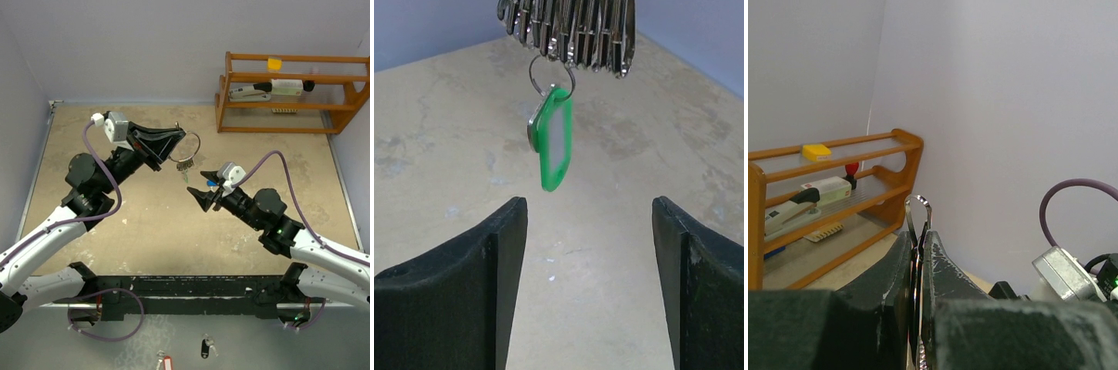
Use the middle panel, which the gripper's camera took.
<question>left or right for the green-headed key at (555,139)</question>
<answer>left</answer>
